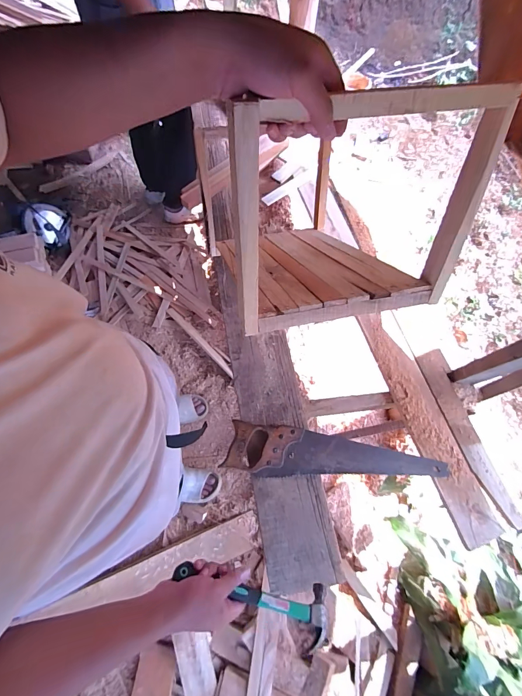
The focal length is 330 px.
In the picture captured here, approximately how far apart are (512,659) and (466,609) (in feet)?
0.393

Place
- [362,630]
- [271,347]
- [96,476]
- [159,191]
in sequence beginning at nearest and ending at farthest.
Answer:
1. [96,476]
2. [271,347]
3. [362,630]
4. [159,191]

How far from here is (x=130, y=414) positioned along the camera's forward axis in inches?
14.21

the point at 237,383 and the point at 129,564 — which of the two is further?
the point at 129,564

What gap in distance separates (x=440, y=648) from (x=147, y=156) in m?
2.241

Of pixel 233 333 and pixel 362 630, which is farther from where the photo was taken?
pixel 362 630

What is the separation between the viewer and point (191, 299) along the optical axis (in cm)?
157.3

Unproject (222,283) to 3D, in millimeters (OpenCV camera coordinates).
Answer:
(-109, -181, 910)

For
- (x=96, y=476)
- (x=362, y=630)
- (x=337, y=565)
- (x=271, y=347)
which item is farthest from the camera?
(x=362, y=630)

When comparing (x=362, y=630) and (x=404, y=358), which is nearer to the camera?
(x=404, y=358)

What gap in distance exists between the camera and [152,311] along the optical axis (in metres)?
1.574

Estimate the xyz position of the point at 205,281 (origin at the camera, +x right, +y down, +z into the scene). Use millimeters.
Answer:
(-275, -332, 1628)

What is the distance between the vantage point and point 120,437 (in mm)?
341

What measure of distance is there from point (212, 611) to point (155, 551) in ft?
2.821

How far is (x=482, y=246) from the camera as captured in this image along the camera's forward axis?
2.255 m

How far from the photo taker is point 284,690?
1036 millimetres

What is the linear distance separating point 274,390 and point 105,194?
1.627m

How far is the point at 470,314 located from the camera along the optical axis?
221.3 centimetres

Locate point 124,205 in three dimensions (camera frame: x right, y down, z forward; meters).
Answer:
(-0.746, -0.777, 1.777)

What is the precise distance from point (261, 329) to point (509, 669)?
110.1 centimetres

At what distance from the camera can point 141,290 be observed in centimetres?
159.1

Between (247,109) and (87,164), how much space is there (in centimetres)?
197.4

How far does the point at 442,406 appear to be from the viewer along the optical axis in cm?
83.3
